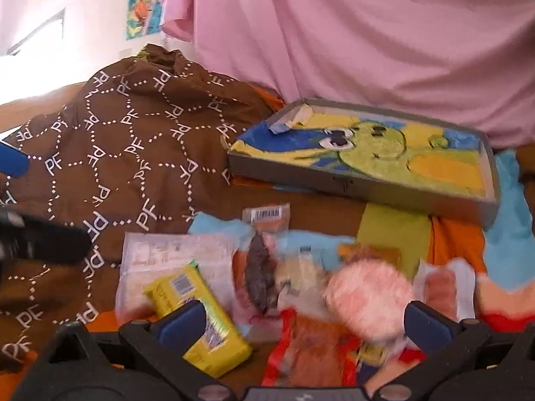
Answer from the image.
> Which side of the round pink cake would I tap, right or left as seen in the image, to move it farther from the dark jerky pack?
left
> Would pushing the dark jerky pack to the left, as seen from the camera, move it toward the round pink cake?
no
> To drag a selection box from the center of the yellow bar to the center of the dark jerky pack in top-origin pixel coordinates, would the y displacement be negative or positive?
negative
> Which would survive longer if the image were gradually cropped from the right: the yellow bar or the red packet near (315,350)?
the yellow bar
